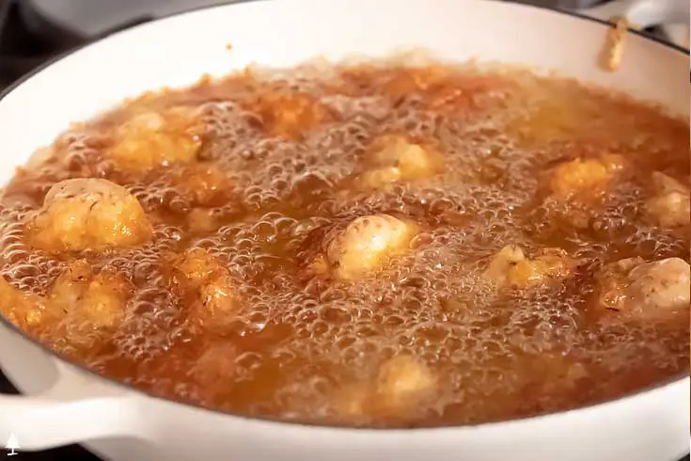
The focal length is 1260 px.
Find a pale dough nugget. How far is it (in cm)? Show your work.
Pixel: (88, 217)
Endpoints: (28, 223), (146, 215)
Size in the image = sqrt((146 - 28)**2 + (223 - 215)**2) = 118 px
True size ~ 4.8 cm
Depth = focal length * true size / size in the image = 1260 * 4.8 / 118 = 51.3 cm
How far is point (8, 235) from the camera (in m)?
0.525
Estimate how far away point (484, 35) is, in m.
0.634
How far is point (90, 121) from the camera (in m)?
0.600
